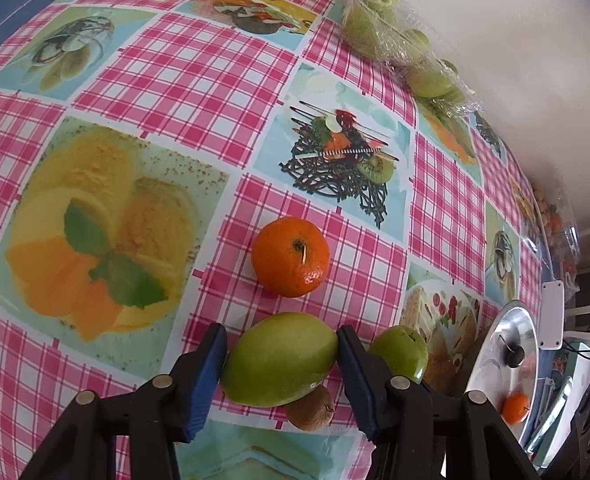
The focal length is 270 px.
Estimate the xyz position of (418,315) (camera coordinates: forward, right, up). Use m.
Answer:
(0.177, 0.090, -0.053)

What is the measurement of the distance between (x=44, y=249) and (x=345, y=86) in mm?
240

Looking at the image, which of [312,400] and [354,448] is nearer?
[312,400]

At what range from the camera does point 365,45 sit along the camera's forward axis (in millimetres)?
212

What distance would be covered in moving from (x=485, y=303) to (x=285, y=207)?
0.745 feet

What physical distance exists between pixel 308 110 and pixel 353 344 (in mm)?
155

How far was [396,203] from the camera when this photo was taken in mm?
193

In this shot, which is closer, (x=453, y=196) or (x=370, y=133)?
(x=370, y=133)

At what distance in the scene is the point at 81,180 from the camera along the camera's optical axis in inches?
4.25

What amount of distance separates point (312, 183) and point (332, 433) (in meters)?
0.15

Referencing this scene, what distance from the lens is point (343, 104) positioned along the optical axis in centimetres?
19.4

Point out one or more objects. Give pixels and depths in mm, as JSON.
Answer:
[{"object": "mandarin", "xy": [291, 257], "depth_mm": 116}, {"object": "green mango", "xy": [280, 358], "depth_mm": 95}, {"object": "kiwi", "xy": [311, 407], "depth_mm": 110}]

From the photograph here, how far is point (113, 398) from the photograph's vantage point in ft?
0.20

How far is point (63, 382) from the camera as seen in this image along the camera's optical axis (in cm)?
8.1

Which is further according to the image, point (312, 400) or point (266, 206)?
point (266, 206)

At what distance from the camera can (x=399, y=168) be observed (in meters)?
0.20

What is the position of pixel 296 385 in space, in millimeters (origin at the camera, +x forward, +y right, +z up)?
(97, 1, -58)

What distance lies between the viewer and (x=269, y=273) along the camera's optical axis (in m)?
0.12
